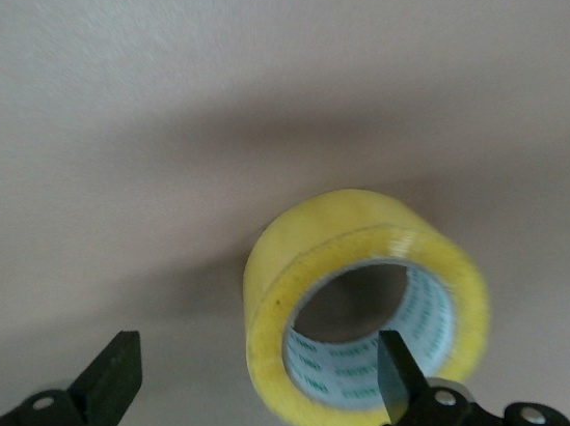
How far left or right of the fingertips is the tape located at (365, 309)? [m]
0.054 meters to the right.
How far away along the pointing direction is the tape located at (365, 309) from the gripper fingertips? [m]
0.055 meters forward.
